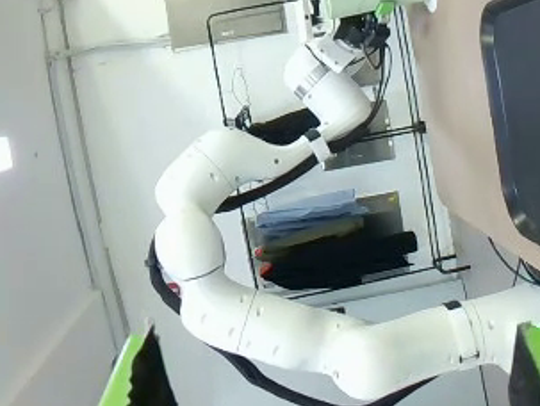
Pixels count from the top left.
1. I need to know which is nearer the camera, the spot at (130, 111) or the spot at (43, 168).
the spot at (43, 168)
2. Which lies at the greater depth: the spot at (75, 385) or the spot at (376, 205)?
the spot at (376, 205)
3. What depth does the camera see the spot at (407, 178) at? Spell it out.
four hundred thirty-seven centimetres
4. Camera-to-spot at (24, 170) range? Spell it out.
three hundred forty-eight centimetres
